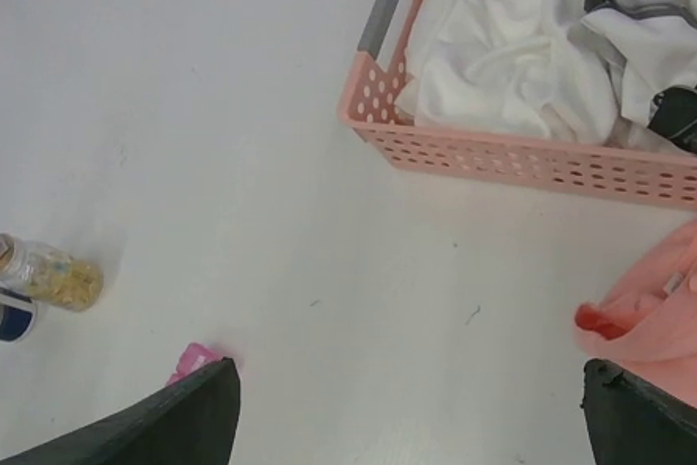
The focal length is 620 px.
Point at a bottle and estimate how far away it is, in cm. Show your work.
Location: (35, 269)
Edge pixels: (31, 296), (50, 247)
Span in pixels = √((50 - 31)² + (296 - 247)²) = 53 px
Real span ≈ 4.6 cm
Distance = focal length · real span / span in pixels = 620 · 4.6 / 53 = 53.8 cm
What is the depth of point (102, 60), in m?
0.702
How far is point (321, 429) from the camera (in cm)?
47.5
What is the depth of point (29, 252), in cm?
52.8
